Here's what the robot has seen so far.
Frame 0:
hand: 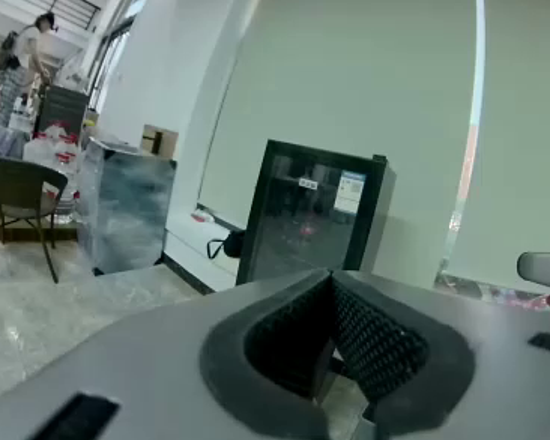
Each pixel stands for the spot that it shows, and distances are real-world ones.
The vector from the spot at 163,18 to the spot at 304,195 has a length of 2.80 m.
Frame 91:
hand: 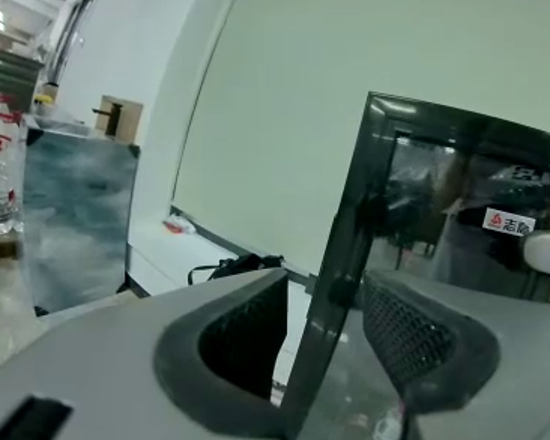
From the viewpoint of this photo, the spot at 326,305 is 0.27 m away.
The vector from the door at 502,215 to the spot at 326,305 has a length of 0.22 m.
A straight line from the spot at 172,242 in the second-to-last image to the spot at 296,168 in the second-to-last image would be 1.41 m long.
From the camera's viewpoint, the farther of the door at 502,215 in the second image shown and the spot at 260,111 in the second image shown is the spot at 260,111 in the second image shown.
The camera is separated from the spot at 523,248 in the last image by 0.15 m.
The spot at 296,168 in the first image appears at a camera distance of 0.65 m.
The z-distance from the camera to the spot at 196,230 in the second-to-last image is 1.67 m.
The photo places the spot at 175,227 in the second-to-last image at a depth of 1.70 m.
